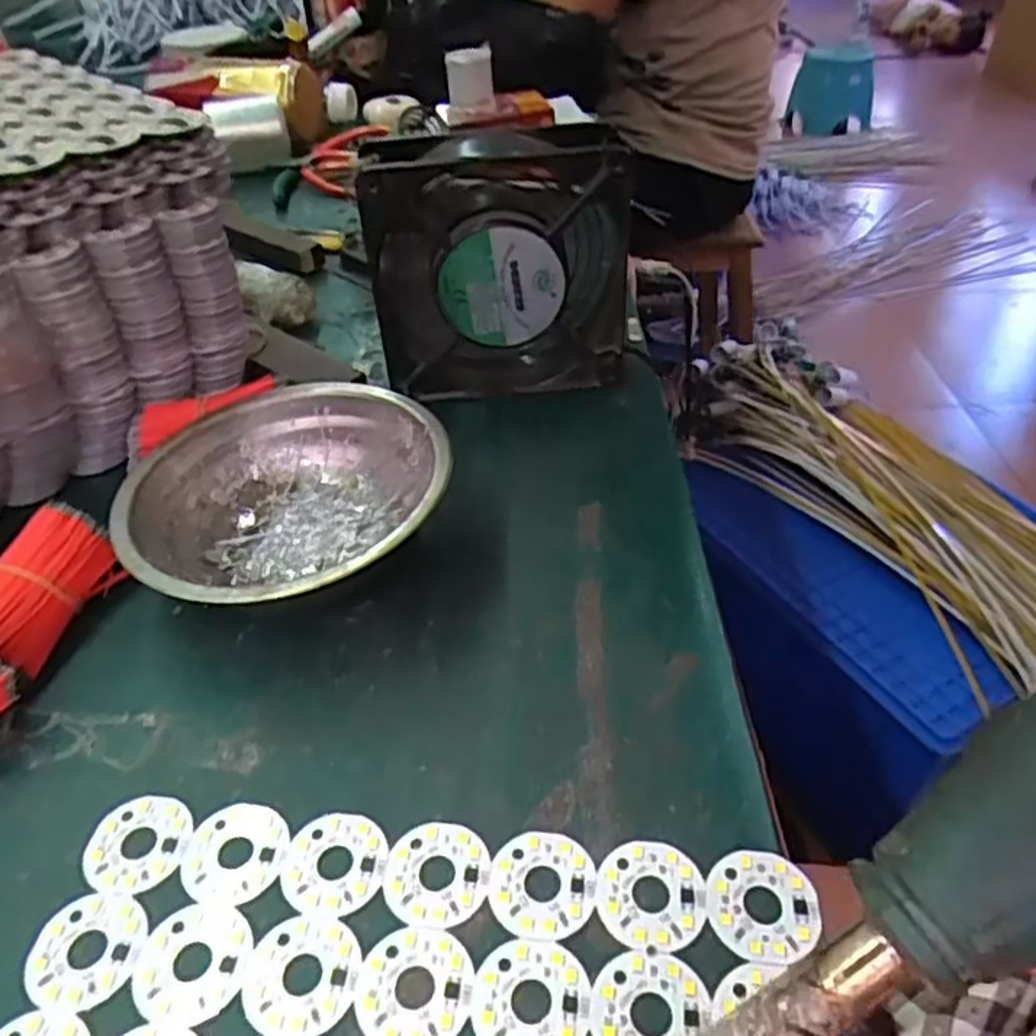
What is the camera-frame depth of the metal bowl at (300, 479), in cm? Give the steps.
Opposite edges: (117, 559), (445, 432)
True size parallel to the image plane ≈ 14.2 cm
Size in pixels = √((445 − 117)² + (559 − 432)²) = 352 px
Focal length ≈ 820 px
Distance from the camera = focal length × true size ÷ size in pixels = 820 × 14.2 ÷ 352 = 33.1 cm
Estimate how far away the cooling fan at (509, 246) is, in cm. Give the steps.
Opposite edges: (493, 127), (493, 396)
True size parallel to the image plane ≈ 13.2 cm
Size in pixels = 396 − 127 = 269 px
Distance from the camera = focal length × true size ÷ size in pixels = 820 × 13.2 ÷ 269 = 40.2 cm
